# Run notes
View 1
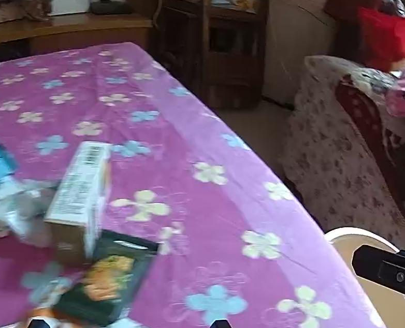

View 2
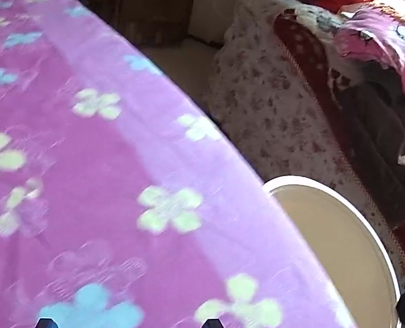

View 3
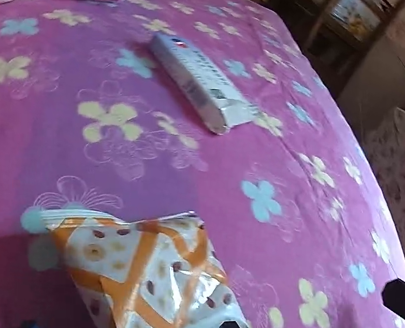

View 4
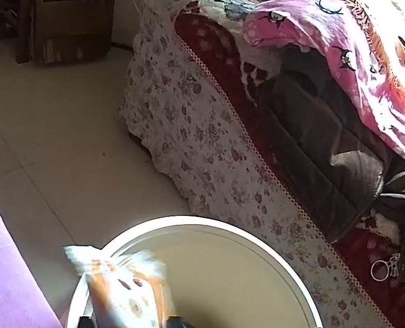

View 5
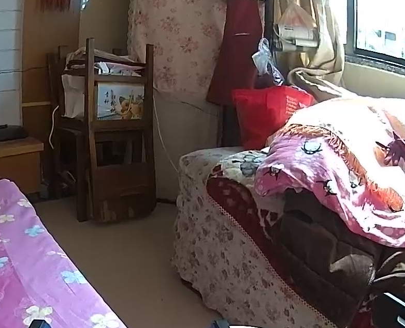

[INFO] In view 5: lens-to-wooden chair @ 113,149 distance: 1578 mm
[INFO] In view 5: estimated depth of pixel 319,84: 1302 mm
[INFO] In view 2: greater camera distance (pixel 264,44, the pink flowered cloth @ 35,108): pixel 264,44
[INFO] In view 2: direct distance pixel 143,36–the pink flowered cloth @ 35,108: 1253 mm
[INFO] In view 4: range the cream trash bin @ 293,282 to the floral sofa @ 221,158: 389 mm
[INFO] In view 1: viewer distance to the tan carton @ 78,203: 209 mm
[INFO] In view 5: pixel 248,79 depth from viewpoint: 1378 mm
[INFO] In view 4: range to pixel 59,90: 1078 mm
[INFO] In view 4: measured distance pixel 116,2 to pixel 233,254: 1344 mm
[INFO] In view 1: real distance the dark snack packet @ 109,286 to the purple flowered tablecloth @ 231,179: 203 mm
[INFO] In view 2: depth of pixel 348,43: 576 mm
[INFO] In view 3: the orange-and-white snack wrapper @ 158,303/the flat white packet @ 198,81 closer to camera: the orange-and-white snack wrapper
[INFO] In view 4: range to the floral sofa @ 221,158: 687 mm
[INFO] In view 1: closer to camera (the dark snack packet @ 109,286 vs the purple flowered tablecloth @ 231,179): the dark snack packet
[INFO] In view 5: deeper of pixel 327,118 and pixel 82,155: pixel 82,155
